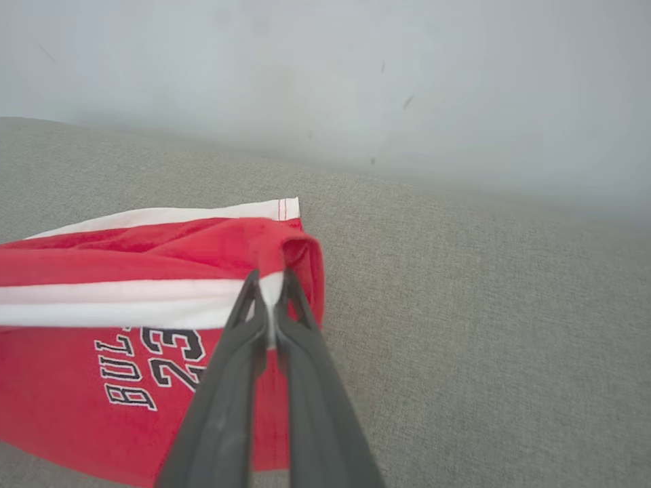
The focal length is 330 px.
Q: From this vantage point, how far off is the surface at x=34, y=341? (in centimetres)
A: 13.6 cm or so.
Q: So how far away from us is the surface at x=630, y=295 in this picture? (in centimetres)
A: About 23.7 cm from the camera.
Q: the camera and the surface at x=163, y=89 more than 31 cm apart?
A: Yes.
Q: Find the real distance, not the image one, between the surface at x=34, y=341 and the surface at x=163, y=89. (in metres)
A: Straight line: 0.425 m.
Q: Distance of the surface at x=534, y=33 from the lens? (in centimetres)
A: Around 28.8 cm.
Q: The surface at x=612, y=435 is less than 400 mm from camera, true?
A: Yes.
